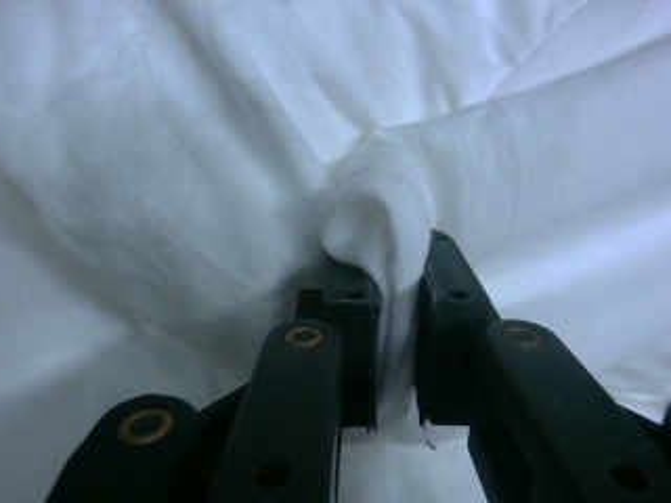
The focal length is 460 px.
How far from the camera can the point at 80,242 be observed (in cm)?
9.9

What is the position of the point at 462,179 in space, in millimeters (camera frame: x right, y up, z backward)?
(40, 23, -141)

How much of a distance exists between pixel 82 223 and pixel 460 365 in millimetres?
84

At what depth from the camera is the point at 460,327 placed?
0.256 ft

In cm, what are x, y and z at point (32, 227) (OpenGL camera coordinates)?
(-6.6, 0.5, -9.9)

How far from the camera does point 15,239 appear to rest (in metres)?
0.098

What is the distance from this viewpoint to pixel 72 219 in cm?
9.9

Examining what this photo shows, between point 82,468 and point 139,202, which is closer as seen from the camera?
point 82,468

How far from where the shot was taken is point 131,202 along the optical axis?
0.103m

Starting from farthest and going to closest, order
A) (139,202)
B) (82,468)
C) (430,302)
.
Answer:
1. (139,202)
2. (430,302)
3. (82,468)

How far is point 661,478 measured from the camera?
0.047 metres

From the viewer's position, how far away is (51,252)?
0.326ft

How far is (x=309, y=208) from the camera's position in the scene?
0.119m

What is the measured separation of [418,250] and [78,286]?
0.074 meters

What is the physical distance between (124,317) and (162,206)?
2.6cm

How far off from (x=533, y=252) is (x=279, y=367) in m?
0.124

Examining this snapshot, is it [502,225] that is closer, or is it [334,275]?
[334,275]

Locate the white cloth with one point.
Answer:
(376,198)
